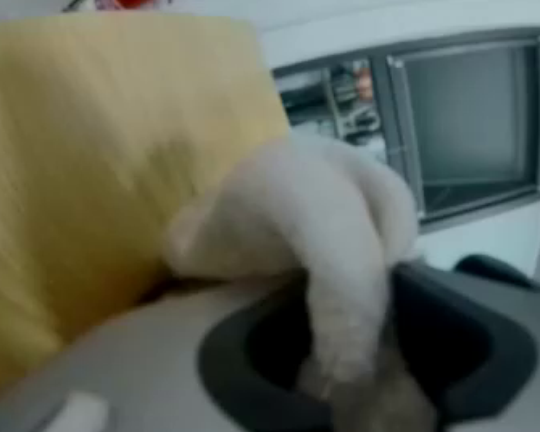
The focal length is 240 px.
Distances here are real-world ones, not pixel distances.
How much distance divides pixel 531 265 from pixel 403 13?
5.763 ft

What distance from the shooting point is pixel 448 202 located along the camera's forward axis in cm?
101.1

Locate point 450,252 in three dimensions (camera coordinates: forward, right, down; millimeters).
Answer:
(1135, 966, 265)

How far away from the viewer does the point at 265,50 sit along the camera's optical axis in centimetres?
65.3

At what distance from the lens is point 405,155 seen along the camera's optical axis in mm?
920

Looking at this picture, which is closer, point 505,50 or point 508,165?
point 505,50

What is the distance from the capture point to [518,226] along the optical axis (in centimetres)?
93.2

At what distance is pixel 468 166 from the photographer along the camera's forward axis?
92.6cm

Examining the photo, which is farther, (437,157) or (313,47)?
(437,157)

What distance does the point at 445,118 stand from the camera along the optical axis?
845 millimetres

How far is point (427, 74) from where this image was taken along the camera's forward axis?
30.36 inches

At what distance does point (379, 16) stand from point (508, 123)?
0.91 m

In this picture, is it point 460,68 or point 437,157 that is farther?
point 437,157

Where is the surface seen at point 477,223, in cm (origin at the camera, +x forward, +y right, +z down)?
(99.5, 106.4, 10.9)

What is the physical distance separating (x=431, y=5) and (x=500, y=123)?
2.520ft

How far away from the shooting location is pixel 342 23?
21.09 inches

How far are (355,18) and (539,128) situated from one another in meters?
1.06
